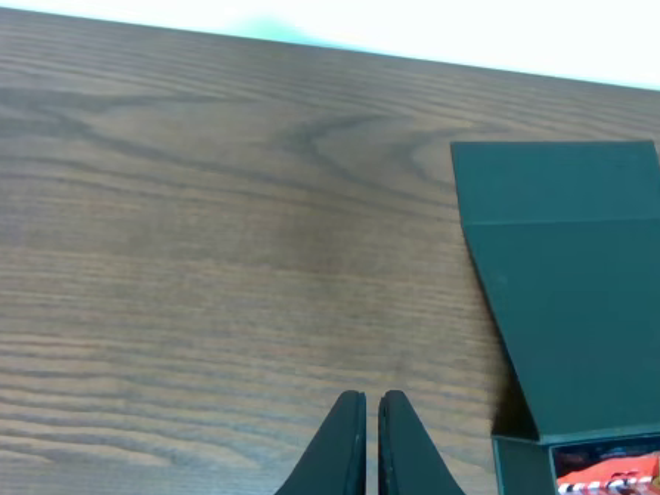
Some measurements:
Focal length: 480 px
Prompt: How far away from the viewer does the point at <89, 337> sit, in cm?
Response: From where the picture was taken, the point at <89, 337> is about 35.3cm away.

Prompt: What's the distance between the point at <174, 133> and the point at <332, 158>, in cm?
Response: The real-world distance between the point at <174, 133> and the point at <332, 158> is approximately 13.1cm.

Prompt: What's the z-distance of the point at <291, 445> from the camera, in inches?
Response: The estimated depth of the point at <291, 445> from the camera is 13.3in.

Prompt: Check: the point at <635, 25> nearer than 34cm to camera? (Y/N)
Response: N.

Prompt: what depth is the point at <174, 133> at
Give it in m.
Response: Looking through the camera, the point at <174, 133> is about 0.404m away.

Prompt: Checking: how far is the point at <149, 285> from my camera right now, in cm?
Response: The camera is separated from the point at <149, 285> by 36.6cm.

